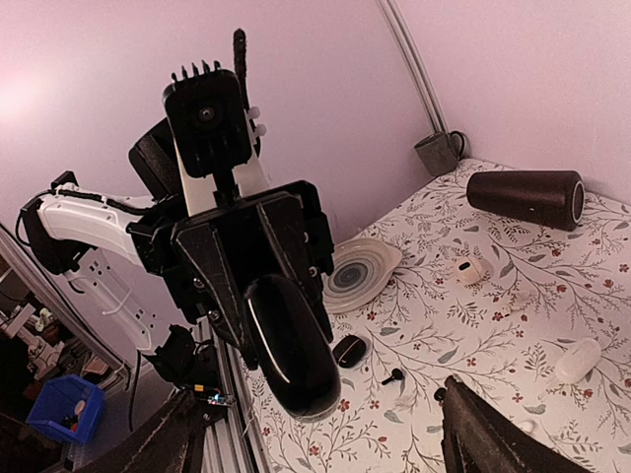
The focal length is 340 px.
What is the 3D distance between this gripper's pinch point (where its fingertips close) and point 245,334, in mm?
37

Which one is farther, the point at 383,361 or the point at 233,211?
the point at 383,361

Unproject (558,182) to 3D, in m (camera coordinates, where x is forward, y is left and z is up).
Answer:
(0.419, -0.370, 0.079)

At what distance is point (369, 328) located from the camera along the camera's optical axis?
20.56 inches

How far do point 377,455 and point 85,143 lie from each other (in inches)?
28.79

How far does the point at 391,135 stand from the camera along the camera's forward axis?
783 mm

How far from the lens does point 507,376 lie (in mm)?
341

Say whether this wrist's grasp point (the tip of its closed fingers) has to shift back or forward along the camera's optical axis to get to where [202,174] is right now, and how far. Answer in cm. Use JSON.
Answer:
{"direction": "forward", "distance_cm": 6.5}

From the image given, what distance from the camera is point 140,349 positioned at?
0.481 metres

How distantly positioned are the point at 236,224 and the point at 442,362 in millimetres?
363

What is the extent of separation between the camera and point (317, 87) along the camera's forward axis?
26.83 inches

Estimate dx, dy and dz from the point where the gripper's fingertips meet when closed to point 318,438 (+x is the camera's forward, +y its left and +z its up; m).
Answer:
(0.307, -0.002, -0.225)

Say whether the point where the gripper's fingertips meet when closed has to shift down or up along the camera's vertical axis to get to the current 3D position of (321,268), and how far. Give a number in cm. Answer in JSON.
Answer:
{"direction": "up", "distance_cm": 3.0}

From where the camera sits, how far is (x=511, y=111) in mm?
565

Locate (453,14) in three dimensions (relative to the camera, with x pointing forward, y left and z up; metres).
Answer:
(0.526, -0.267, 0.432)

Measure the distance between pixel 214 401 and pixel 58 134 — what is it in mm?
598

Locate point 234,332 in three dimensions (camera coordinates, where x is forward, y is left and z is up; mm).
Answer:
(118, 30, -36)

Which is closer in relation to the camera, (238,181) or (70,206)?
(238,181)

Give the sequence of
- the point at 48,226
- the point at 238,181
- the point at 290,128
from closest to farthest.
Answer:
the point at 238,181
the point at 48,226
the point at 290,128

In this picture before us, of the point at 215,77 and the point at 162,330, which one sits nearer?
the point at 215,77

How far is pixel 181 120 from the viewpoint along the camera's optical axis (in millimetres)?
136

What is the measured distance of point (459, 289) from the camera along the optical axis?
1.609 feet

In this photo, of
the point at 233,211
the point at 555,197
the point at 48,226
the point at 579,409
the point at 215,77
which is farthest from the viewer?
the point at 555,197

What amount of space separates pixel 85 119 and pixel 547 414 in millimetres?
875

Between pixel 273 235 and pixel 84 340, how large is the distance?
792 millimetres

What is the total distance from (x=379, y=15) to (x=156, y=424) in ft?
2.750

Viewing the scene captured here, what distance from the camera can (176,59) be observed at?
0.562m
